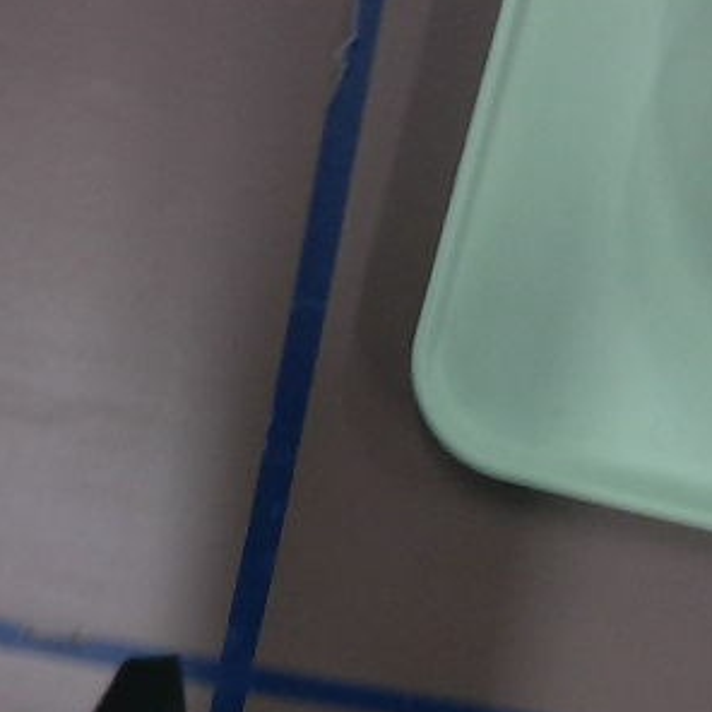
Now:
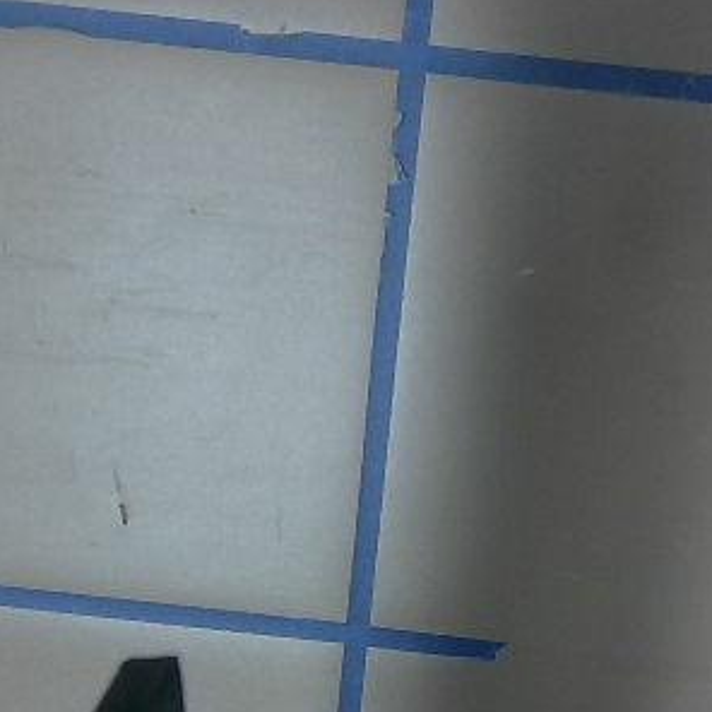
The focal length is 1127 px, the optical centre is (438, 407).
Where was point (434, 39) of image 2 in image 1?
[260, 660]
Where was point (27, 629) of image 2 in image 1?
out of view
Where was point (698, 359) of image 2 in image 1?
out of view
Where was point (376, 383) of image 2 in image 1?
out of view
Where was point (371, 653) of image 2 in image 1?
out of view
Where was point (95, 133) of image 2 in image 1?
out of view
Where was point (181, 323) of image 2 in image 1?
out of view
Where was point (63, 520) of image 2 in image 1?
out of view
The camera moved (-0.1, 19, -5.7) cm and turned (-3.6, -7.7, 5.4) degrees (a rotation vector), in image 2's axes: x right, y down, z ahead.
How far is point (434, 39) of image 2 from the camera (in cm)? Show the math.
Same point in image 1: (260, 660)
Lens distortion: small
Corrected for the turn = (260, 660) rotated by (3.6, 7.7, -5.4) degrees = (435, 592)
Disparity in y = 592 - 39 = 553 px
Pixels from centre = 592 - 407 = 185 px
Depth = (focal length × move down - pixels from centre × move ahead) / disparity = (1127 × 19 - 185 × (-5.7)) / 553 = (21413 - (-1054.5)) / 553 = 22467.5 / 553 = 40.6 cm
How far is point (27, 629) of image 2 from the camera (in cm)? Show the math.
Same point in image 1: out of view, so can't triangulate
Depth by eye ≈ 48.4 cm
